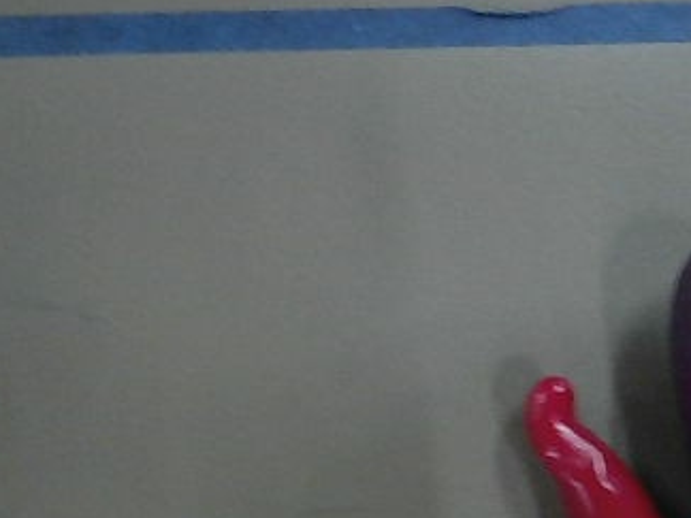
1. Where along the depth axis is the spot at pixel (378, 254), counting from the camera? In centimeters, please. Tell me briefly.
Roughly 23.5 cm.
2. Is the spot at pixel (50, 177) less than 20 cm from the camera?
no
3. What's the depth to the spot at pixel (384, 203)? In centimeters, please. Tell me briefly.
That's 23.7 cm.
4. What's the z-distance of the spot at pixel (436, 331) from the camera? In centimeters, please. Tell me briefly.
Estimated at 23.2 cm.
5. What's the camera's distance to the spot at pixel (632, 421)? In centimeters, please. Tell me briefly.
That's 22.8 cm.
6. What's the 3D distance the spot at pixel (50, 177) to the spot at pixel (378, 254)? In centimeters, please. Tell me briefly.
Looks like 7.9 cm.
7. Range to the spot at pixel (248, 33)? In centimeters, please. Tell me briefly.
I'd estimate 24.3 cm.
